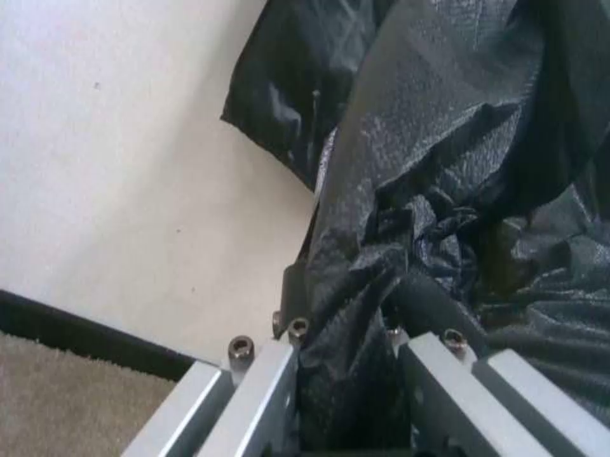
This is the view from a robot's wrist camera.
**Compare the point at (251, 249) with the point at (227, 110): which one is closer to the camera?**
the point at (227, 110)

**distance camera the point at (183, 195)**
41.7 cm

**Tell me which of the point at (82, 59) and the point at (150, 248) sits nearer to the lens.**
the point at (82, 59)

**Could you estimate how far the point at (60, 241) is from the camera?**
41.8 cm

**How long would a straight line from the point at (227, 110) to the point at (150, 248) be?**
24.2 cm

**Say the depth of the point at (253, 150).**
40.3 cm

**what is distance between the point at (60, 241) and the point at (251, 249)**
26.3 cm

**Please determine how far apart the point at (82, 59) and the point at (183, 195) are.**
15.5 cm

